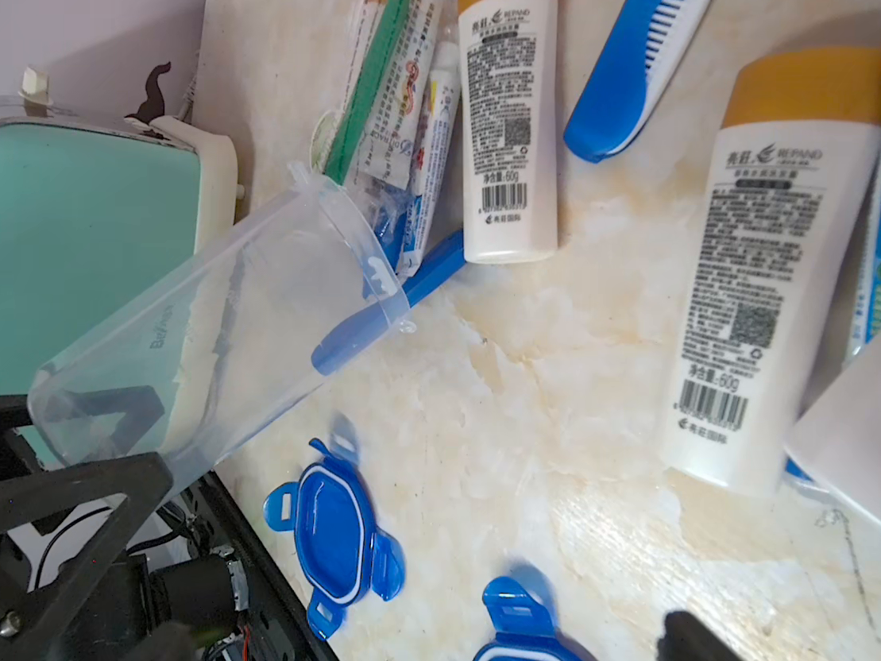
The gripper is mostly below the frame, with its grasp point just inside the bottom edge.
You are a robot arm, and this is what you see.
Query: lateral offset of the blue clip lid at 321,508 from the end effector's fingertips. Use centimeters.
Result: left: 7.4 cm
Query: Along the gripper's pointing direction, how far is the fingertip plane from the blue clip lid at 321,508? Use centimeters.
Result: 21.8 cm
